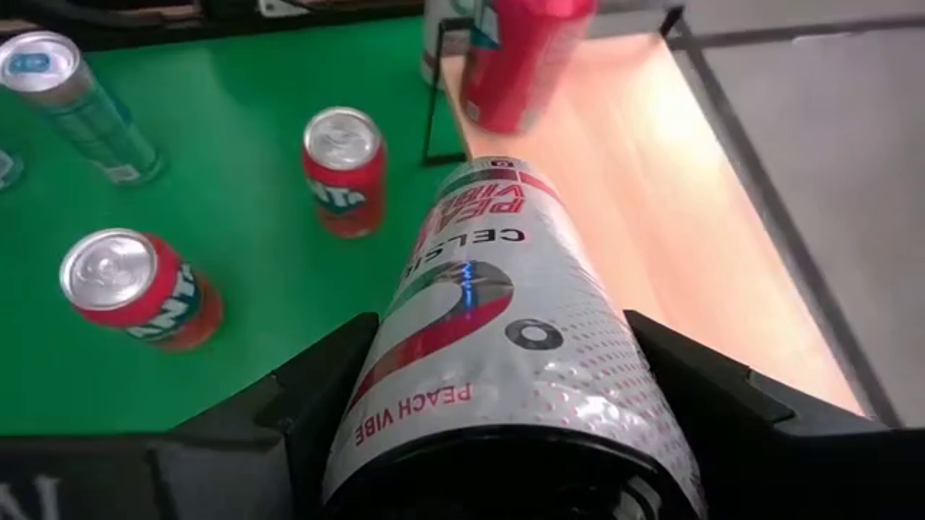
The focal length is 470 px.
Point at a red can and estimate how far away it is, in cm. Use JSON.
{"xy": [341, 139], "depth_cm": 34.7}
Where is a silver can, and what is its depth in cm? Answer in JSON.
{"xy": [46, 72], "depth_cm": 31.9}
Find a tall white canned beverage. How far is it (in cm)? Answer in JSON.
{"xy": [509, 423], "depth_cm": 5.6}
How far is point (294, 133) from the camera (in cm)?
48.1
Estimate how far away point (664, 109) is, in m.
0.37
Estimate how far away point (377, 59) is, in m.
0.53
